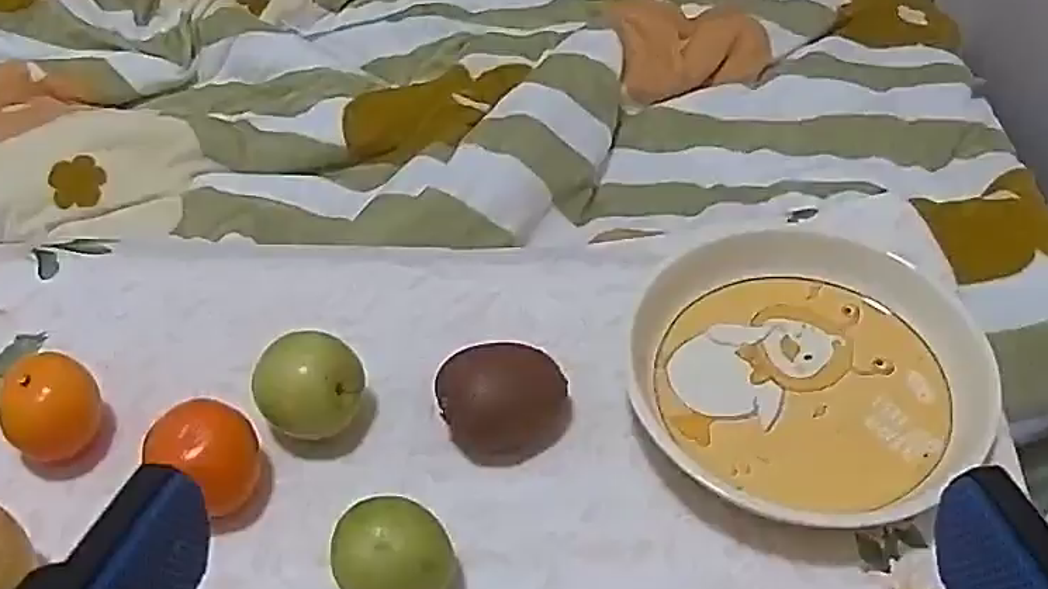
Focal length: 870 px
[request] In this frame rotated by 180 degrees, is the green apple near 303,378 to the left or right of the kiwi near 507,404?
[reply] right
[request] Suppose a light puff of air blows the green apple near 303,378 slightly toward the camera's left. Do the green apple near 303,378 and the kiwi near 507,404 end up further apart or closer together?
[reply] further apart
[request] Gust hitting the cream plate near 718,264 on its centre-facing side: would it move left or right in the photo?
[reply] right
